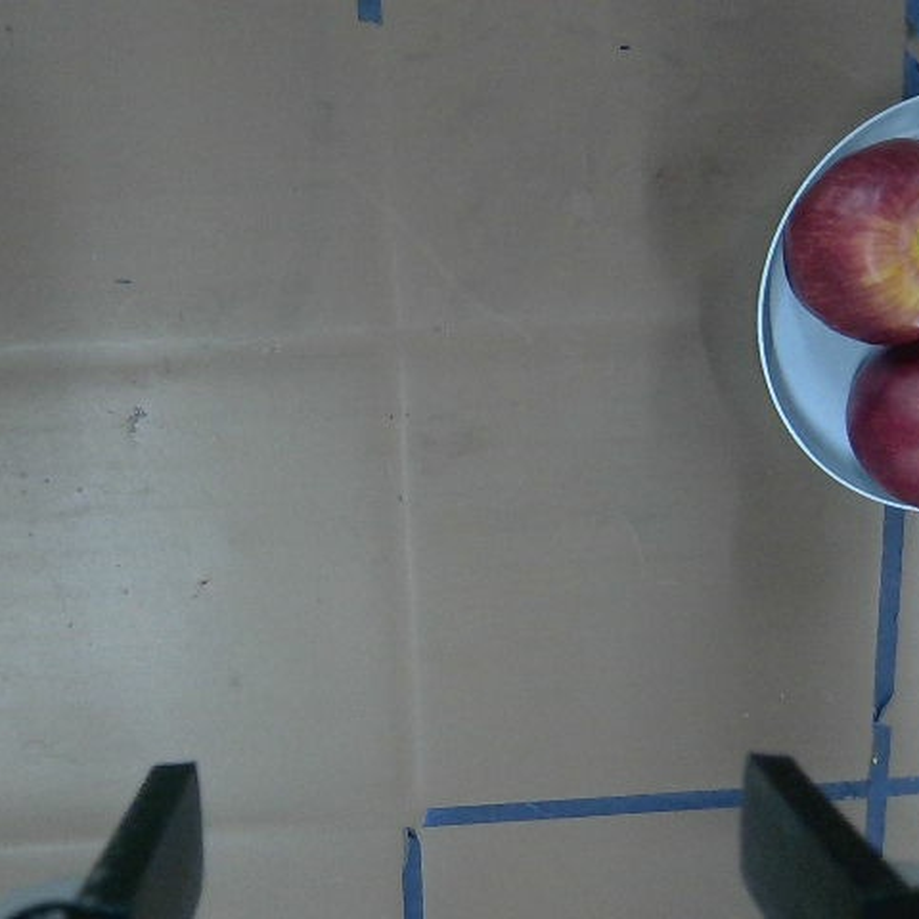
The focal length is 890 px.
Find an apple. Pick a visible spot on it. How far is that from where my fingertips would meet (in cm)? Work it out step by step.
Where the fingertips would meet: at (466, 782), depth ≈ 16.0 cm
Apple: at (896, 240), depth ≈ 32.9 cm
Ahead = object depth - fingertip depth = 32.9 - 16.0 = 16.9 cm
Right of the fingertips ≈ 17.3 cm
Down from the fingertips ≈ -14.0 cm
Straight-line distance = sqrt(ahead^2 + right^2 + down^2) = sqrt(16.9^2 + 17.3^2 + (-14.0)^2) = 27.9 cm
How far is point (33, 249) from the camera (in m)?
0.388
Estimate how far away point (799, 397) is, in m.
0.400
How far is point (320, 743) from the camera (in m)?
0.437
